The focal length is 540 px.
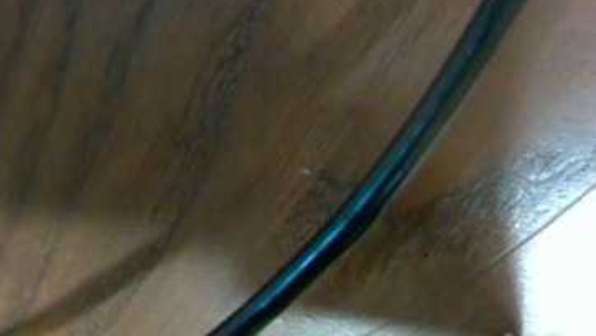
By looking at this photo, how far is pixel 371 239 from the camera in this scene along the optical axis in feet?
0.297

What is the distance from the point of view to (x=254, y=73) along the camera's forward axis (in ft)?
0.270

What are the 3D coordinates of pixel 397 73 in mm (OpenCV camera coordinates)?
(14, -14, 82)

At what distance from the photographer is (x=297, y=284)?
93 millimetres

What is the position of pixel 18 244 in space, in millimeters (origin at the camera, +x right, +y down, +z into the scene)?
(-52, 14, 92)

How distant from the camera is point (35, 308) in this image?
0.317 ft

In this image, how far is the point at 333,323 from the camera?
9.6cm

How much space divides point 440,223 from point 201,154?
1.57 inches

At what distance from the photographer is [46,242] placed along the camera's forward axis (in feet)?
0.302

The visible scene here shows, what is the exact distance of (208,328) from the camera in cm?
9.7

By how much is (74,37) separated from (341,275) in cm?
5.9

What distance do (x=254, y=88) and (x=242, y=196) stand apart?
18 millimetres

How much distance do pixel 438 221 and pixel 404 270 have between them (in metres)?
0.010

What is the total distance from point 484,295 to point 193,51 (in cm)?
6.2

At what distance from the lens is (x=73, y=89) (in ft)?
0.273

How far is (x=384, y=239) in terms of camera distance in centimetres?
9.0

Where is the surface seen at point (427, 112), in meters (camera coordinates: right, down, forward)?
(0.019, -0.008, 0.084)

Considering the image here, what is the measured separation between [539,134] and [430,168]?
0.016 meters
